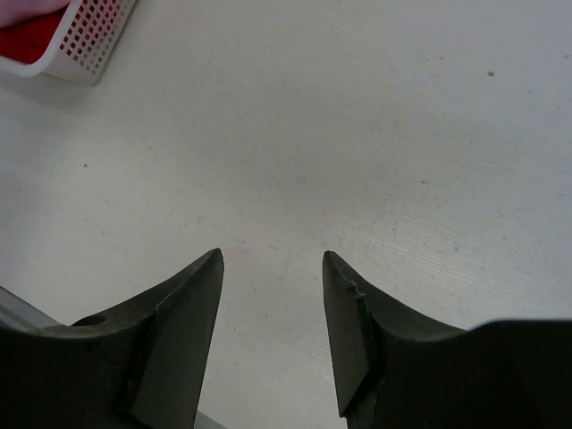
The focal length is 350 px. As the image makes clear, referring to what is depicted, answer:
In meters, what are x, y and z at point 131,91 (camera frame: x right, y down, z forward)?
(-0.219, -0.182, 0.493)

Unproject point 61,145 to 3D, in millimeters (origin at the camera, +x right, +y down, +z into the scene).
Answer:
(-332, -110, 510)

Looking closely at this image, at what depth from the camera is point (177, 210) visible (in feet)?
1.47

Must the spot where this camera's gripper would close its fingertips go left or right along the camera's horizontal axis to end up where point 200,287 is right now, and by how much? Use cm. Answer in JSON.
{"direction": "left", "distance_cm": 2.1}

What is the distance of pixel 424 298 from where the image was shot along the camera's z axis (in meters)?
0.36

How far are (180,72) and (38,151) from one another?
0.822 feet

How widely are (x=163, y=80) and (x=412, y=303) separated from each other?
42.9 cm

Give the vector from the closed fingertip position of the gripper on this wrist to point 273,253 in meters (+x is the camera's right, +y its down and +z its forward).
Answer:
(-0.009, 0.022, 0.260)

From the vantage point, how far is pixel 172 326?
8.4 centimetres

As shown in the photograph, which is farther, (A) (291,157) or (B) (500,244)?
(A) (291,157)

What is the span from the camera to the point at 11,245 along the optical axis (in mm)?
505

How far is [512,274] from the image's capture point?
0.35 meters

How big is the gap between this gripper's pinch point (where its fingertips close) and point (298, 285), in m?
0.26

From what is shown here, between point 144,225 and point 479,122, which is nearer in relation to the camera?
point 479,122

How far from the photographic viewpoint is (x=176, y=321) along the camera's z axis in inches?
3.46

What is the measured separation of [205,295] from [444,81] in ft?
1.27

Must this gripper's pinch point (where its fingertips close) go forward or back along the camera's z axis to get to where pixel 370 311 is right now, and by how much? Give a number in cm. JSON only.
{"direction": "back", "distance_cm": 6.5}

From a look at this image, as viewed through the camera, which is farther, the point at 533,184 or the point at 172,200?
the point at 172,200

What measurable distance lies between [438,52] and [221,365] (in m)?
0.44

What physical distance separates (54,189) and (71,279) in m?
0.14

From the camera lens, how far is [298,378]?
382mm

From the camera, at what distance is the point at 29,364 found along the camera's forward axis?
4.2 centimetres

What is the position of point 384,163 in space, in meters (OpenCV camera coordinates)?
(0.111, -0.064, 0.393)

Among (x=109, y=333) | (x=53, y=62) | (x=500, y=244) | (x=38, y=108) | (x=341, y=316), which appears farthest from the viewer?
(x=38, y=108)

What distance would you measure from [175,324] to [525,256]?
373 millimetres

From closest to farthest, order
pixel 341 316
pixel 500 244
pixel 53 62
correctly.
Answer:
pixel 341 316
pixel 500 244
pixel 53 62

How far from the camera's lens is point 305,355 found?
0.38m
